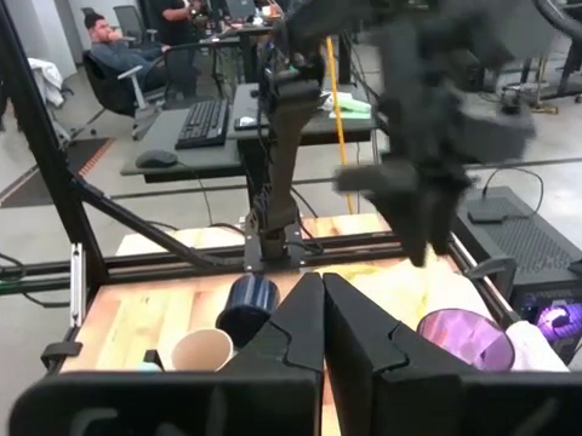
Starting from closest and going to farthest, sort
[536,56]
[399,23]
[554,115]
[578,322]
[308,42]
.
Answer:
[536,56], [399,23], [308,42], [578,322], [554,115]

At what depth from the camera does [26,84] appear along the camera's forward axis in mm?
593

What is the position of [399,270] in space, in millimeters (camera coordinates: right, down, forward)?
(191, 94, 700)

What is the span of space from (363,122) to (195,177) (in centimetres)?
51.8

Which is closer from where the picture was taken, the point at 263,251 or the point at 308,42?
the point at 308,42

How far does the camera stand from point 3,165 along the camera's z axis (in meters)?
3.825

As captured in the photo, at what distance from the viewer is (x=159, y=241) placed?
77.9 cm

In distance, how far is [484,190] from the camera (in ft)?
4.586

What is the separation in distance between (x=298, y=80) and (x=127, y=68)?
12.365 ft

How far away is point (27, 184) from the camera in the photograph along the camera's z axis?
3.418 meters

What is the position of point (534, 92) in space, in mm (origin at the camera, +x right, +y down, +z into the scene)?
(2640, -1362, 4294)

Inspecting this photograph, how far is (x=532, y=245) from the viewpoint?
1116 millimetres

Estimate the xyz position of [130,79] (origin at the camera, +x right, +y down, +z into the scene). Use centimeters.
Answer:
(-151.9, -131.0, 372.9)

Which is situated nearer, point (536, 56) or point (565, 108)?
point (536, 56)

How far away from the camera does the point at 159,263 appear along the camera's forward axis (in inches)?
33.21

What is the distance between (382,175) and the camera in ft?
0.942

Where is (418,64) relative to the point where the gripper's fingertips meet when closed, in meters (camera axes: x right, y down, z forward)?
(0.089, -0.139, 0.199)

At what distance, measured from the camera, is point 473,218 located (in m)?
1.251

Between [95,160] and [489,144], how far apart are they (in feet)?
13.080

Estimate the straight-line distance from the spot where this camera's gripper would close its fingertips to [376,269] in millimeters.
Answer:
675

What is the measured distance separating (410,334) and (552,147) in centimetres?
404.6

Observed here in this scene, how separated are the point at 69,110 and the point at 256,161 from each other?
185.49 inches

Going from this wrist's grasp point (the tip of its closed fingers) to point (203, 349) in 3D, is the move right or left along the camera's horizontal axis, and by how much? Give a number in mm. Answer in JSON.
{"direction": "left", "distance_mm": 133}

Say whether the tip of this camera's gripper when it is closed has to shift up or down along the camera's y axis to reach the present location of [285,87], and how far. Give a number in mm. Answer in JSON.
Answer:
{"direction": "up", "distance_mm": 192}

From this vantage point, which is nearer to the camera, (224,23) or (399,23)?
(399,23)

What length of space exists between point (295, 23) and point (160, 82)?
384.0cm

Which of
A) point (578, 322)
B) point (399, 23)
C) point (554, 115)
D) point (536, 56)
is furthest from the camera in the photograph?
point (554, 115)
